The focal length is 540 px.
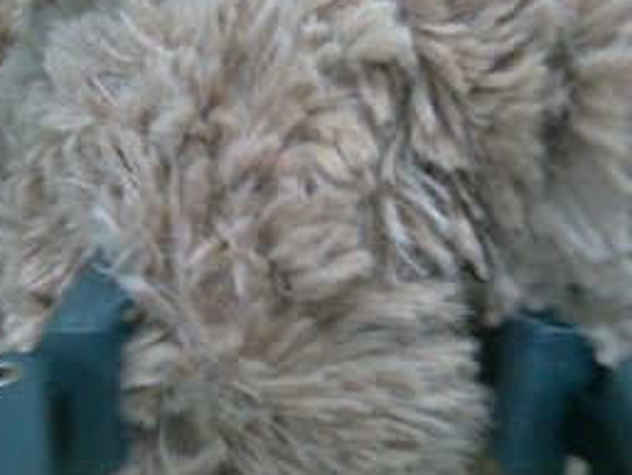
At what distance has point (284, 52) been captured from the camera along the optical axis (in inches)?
3.17

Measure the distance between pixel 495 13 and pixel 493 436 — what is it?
6.4 cm

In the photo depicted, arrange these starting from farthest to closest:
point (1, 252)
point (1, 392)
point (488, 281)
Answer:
point (1, 252) > point (488, 281) > point (1, 392)

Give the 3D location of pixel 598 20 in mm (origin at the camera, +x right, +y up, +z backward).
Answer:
(40, 31, -81)

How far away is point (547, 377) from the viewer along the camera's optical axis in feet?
0.271

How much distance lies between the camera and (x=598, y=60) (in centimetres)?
8.1

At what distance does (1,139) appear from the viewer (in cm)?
10.8

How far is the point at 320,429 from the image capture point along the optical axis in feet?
0.278

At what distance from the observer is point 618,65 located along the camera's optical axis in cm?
8.0

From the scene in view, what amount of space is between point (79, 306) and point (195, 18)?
49mm

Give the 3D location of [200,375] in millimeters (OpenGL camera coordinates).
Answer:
(-18, -22, -82)

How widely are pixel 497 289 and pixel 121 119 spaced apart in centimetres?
6.6

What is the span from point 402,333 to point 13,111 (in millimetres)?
87

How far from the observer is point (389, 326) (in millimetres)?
84

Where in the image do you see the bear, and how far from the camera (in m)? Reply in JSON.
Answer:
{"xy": [281, 232], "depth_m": 0.081}

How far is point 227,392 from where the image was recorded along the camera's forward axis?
0.271 ft

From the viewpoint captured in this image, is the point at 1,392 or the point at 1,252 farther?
the point at 1,252

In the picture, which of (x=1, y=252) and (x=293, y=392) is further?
(x=1, y=252)
